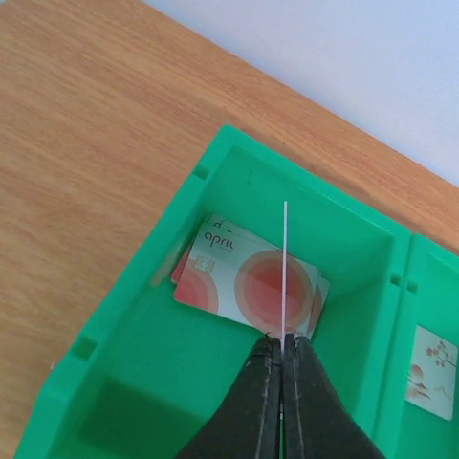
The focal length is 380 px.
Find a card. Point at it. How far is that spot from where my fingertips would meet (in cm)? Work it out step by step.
Where the fingertips would meet: at (282, 359), depth ≈ 9.5 cm
Card: at (430, 380), depth ≈ 26.0 cm
Ahead = object depth − fingertip depth = 26.0 − 9.5 = 16.5 cm
Right of the fingertips ≈ 10.5 cm
Down from the fingertips ≈ 7.3 cm
Straight-line distance = √(ahead² + right² + down²) = √(16.5² + 10.5² + 7.3²) = 20.9 cm
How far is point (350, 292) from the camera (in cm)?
22.3
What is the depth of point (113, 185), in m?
0.241
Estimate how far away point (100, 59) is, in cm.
28.0
